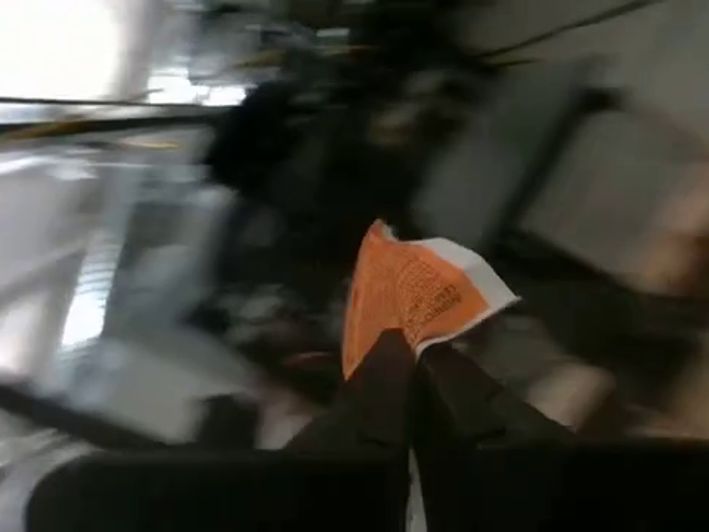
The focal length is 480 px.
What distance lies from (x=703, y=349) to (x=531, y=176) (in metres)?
0.43

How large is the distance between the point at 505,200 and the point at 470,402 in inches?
35.14

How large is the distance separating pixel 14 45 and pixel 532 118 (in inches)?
93.37

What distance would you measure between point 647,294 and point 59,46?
8.732 ft

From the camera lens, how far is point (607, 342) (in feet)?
1.86

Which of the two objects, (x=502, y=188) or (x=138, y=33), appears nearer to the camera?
(x=502, y=188)

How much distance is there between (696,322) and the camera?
538mm

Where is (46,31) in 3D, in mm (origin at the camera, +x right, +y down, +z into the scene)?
(-1433, -1090, 2232)

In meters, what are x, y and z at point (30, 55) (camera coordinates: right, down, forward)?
(-1.499, -0.974, 2.217)

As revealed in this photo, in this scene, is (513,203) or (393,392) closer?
(393,392)

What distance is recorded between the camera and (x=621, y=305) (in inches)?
22.78

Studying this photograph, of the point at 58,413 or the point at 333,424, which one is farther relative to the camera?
the point at 58,413

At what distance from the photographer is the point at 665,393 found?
0.54 metres

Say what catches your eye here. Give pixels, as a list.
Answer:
- orange tea sachet (406, 296)

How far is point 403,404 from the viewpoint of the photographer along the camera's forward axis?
0.07 m

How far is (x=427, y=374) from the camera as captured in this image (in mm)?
82

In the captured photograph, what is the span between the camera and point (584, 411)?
631 millimetres

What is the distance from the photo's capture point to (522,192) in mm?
885
